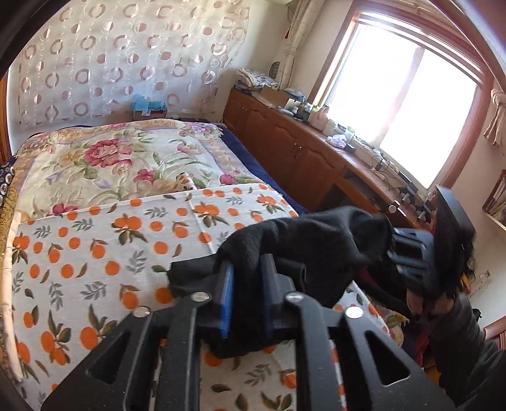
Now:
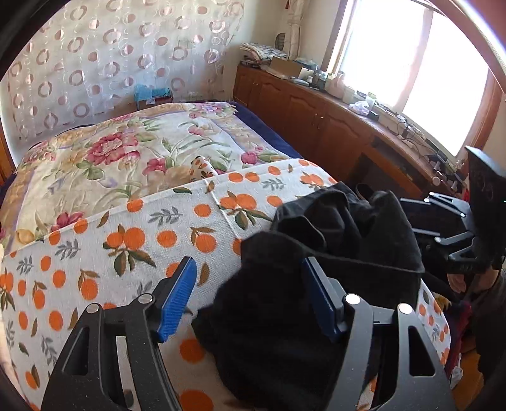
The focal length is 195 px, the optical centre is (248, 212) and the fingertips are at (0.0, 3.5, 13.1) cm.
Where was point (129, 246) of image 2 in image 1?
[130, 227]
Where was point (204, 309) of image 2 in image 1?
[175, 269]
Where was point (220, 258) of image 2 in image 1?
[189, 242]
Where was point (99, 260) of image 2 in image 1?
[107, 234]
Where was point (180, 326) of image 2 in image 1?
[158, 280]
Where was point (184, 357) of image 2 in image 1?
[157, 299]
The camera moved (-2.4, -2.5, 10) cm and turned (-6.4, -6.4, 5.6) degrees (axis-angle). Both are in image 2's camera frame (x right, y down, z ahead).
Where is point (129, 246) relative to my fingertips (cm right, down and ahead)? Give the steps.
In image 1: (130, 227)
Lens distortion: significant, but it mostly cancels in the depth
With the camera's turn undone = (130, 227) rotated by (6.4, 6.4, -5.6) degrees = (159, 215)
Disparity in y = 215 − 246 = -31 px
Pixels from centre = 215 − 212 = 3 px
Depth = (focal length × move down − pixels from centre × move ahead) / disparity = (195 × (-2.5) − 3 × 10) / (-31) = (-487.5 − 30) / (-31) = -517.5 / (-31) = 16.7 cm
Right of the camera ≈ -11.9 cm
Down from the camera ≈ 3.4 cm
From the fingertips = (right, down, depth) − fingertips = (-11.9, 3.4, 16.7) − (0.0, 3.5, 13.1) = (-11.9, -0.1, 3.6) cm
Between the fingers? no
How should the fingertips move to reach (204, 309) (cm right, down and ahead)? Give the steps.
In image 1: (175, 269)
Lens distortion: significant, but it mostly cancels in the depth
With the camera's turn undone = (175, 269) rotated by (6.4, 6.4, -5.6) degrees = (205, 250)
Disparity in y = 250 − 309 = -59 px
Pixels from centre = 250 − 212 = 38 px
Depth = (focal length × move down − pixels from centre × move ahead) / disparity = (195 × (-2.5) − 38 × 10) / (-59) = (-487.5 − 380) / (-59) = -867.5 / (-59) = 14.7 cm
Right of the camera ≈ -3.7 cm
Down from the camera ≈ 8.1 cm
From the fingertips = (right, down, depth) − fingertips = (-3.7, 8.1, 14.7) − (0.0, 3.5, 13.1) = (-3.7, 4.6, 1.6) cm
Between the fingers? no
